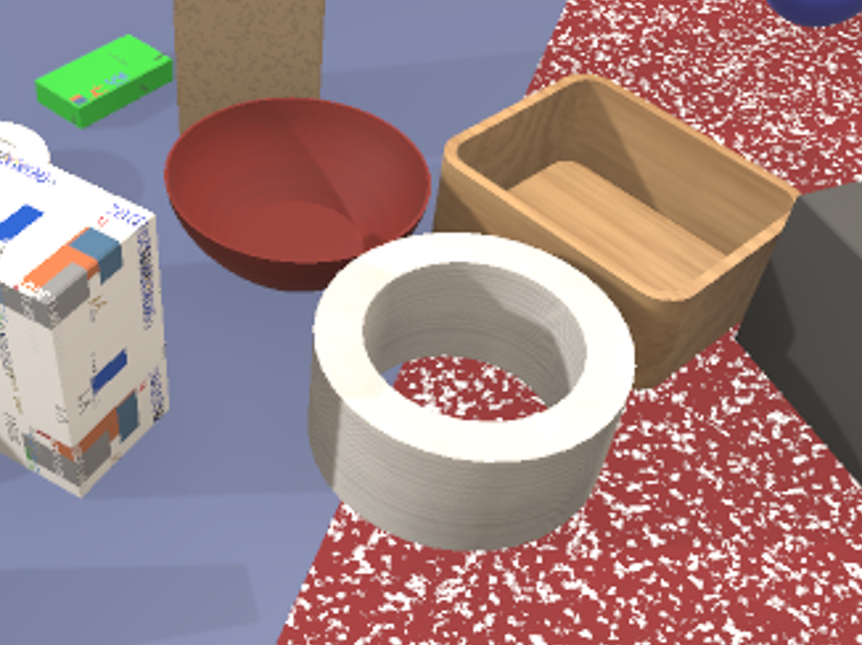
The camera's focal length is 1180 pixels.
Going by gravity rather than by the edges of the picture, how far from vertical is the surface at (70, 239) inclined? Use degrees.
90 degrees
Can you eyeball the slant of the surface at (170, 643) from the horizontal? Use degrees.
0 degrees
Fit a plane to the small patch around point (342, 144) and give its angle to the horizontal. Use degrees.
60 degrees
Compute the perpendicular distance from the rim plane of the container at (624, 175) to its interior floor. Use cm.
4 cm
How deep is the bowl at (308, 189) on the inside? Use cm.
4 cm
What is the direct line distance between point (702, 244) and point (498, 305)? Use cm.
12 cm
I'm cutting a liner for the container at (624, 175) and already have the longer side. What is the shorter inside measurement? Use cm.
9 cm
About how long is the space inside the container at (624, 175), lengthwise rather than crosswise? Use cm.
11 cm
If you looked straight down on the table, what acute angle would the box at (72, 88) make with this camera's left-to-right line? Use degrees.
52 degrees
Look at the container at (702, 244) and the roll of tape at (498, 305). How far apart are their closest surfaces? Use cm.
1 cm
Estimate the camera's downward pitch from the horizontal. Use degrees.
43 degrees
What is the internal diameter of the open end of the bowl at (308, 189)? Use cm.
10 cm
